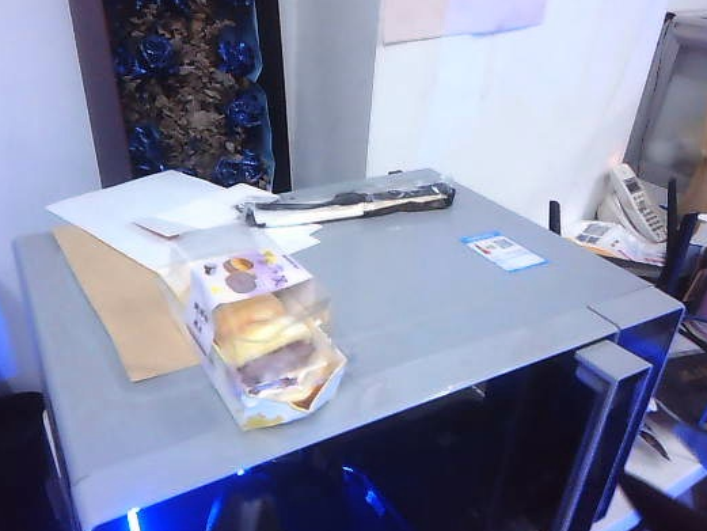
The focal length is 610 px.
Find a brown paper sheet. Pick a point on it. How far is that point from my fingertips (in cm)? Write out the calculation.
Where the fingertips would meet: at (250, 506), depth ~ 9.5 cm
Brown paper sheet: at (128, 295), depth ~ 44.6 cm
Ahead = object depth - fingertip depth = 44.6 - 9.5 = 35.1 cm
Right of the fingertips ~ -12.3 cm
Down from the fingertips ~ -1.2 cm
Straight-line distance = sqrt(ahead**2 + right**2 + down**2) = sqrt(35.1**2 + (-12.3)**2 + (-1.2)**2) = 37.2 cm
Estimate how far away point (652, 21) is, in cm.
101.8
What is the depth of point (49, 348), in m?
0.392
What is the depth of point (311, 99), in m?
0.910
